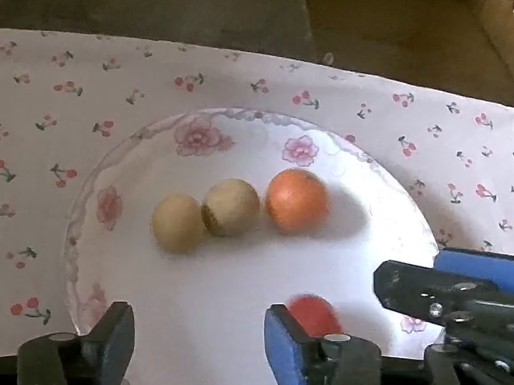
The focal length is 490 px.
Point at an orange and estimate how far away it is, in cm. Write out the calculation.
Pixel: (296, 198)
Opposite edges: (287, 170), (307, 230)
Apparent size = √((307 − 287)² + (230 − 170)²) = 63 px
True size ≈ 3.2 cm
Distance from the camera = focal length × true size / apparent size = 490 × 3.2 / 63 = 24.9 cm
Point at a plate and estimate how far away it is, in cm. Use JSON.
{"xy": [198, 379], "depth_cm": 20.7}
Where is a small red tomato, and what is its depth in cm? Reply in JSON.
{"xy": [311, 305], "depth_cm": 23.2}
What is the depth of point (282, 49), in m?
0.389
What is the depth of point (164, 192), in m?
0.256
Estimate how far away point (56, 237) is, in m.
0.245
